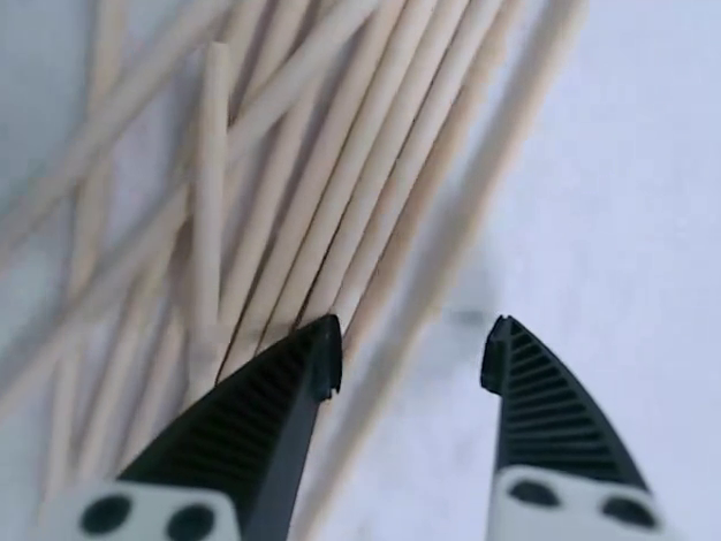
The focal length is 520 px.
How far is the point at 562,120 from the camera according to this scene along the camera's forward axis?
12.2cm

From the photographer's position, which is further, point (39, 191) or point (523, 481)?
point (39, 191)

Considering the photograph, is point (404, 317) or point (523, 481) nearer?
point (523, 481)

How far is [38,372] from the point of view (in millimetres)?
139

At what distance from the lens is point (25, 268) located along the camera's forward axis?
131 mm

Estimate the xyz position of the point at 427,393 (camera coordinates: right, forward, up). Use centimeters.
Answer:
(1.9, 15.2, -3.5)

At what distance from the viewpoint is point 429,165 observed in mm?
128

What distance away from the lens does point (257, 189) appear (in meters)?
0.127

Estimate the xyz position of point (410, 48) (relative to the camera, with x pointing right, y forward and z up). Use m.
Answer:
(0.011, 0.116, 0.049)

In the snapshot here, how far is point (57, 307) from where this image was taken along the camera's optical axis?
135 mm

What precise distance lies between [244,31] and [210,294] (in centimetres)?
6.2

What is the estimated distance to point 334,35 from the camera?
0.112m

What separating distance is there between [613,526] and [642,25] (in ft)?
0.332

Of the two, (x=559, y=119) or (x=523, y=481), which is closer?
(x=523, y=481)

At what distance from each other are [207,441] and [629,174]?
0.364ft

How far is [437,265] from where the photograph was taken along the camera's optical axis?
0.451 ft

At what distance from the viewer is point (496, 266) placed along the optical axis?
0.452 ft

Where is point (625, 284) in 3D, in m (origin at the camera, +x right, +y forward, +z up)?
(0.070, 0.139, -0.004)

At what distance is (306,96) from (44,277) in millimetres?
81

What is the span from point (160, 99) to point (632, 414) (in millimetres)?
153
